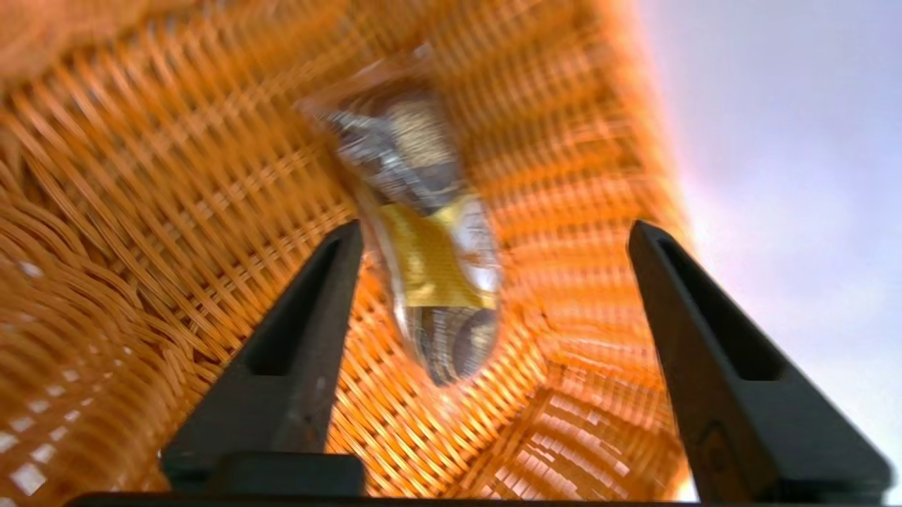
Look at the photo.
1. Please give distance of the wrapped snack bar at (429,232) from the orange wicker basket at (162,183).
~3.3 inches.
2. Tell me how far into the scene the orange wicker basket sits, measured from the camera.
~5.5 inches.
